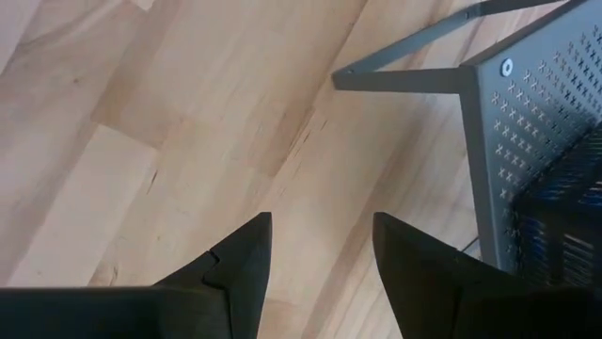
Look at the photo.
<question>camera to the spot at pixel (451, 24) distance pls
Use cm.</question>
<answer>32.6 cm.</answer>
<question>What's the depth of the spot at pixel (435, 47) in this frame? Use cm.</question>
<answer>Close to 32.5 cm.</answer>
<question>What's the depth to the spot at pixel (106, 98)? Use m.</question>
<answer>Roughly 0.197 m.</answer>
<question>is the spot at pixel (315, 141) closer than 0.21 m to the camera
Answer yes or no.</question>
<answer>No</answer>
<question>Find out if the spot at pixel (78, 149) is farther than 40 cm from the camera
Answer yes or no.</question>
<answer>No</answer>
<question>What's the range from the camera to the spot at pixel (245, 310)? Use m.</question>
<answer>Roughly 0.071 m.</answer>
